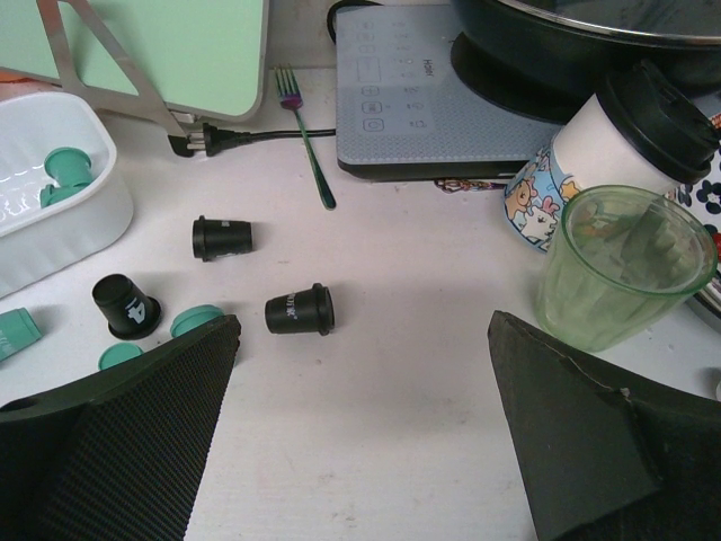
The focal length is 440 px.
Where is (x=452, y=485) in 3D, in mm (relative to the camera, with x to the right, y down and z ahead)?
(52, 124, 257)

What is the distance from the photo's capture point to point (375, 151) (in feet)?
1.177

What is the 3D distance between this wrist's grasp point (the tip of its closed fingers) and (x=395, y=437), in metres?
0.152

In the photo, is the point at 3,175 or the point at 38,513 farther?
the point at 3,175

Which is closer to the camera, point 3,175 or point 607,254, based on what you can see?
point 607,254

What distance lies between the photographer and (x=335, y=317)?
32.4cm

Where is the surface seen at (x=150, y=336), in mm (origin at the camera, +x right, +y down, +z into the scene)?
(-152, 45, 314)

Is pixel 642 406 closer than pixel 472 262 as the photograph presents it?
Yes

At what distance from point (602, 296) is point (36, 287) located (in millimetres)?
398

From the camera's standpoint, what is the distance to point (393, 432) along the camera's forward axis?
10.83 inches

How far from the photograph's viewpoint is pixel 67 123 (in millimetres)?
396

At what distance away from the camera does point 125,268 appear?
35.0cm

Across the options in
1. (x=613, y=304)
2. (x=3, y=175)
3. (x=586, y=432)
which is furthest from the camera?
(x=3, y=175)

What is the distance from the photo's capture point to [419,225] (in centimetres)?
37.5

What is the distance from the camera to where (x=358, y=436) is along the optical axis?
0.898ft

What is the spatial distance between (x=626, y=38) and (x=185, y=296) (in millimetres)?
351

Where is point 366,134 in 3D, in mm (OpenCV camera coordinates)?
(2, -116, 372)

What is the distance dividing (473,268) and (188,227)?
24.0 cm

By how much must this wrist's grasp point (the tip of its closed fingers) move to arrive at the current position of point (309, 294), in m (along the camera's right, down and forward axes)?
(-0.031, -0.003, 0.150)

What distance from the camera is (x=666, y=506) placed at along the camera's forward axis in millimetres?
64

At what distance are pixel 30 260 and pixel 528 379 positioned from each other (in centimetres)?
35.5

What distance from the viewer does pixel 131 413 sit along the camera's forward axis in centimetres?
8.6

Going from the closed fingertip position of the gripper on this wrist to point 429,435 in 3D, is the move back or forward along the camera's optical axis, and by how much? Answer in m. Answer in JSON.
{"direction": "forward", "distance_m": 0.125}

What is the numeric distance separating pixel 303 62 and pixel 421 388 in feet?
1.412

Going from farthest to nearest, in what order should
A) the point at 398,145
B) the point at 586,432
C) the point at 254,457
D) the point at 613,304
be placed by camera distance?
the point at 398,145 > the point at 254,457 > the point at 613,304 > the point at 586,432

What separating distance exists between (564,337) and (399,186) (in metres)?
0.191

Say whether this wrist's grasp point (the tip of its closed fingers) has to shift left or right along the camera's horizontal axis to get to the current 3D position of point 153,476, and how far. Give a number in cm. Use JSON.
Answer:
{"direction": "left", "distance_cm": 4.0}
